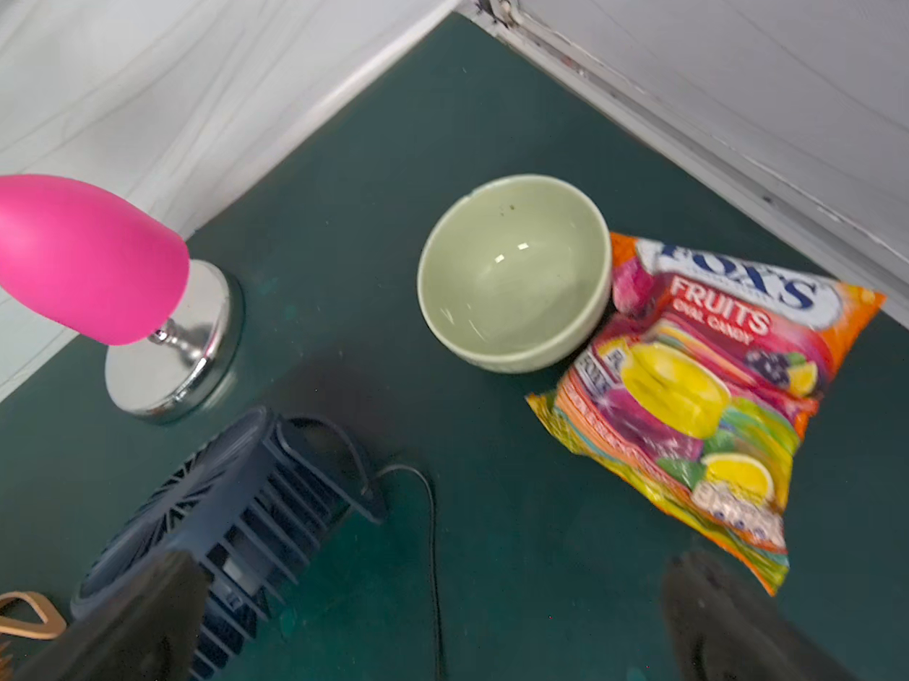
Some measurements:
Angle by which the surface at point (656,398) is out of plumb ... 72°
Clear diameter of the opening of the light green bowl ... 0.11 metres
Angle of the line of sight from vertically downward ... 30°
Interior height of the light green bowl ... 0.05 metres
